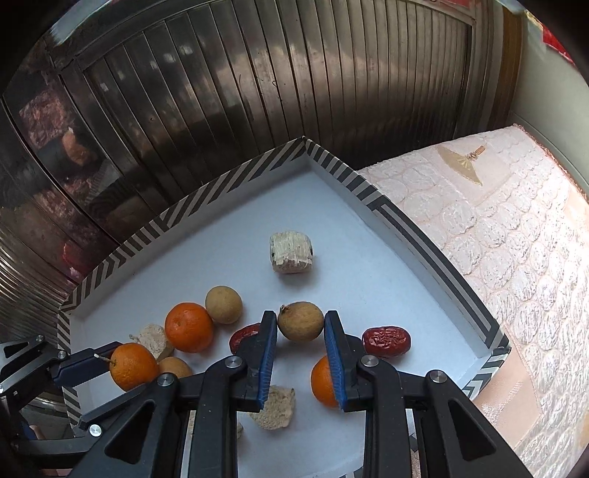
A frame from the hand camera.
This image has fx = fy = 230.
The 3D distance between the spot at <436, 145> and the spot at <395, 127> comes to 14 centimetres.
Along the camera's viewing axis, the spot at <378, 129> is 31 centimetres out.
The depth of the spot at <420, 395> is 6 centimetres.
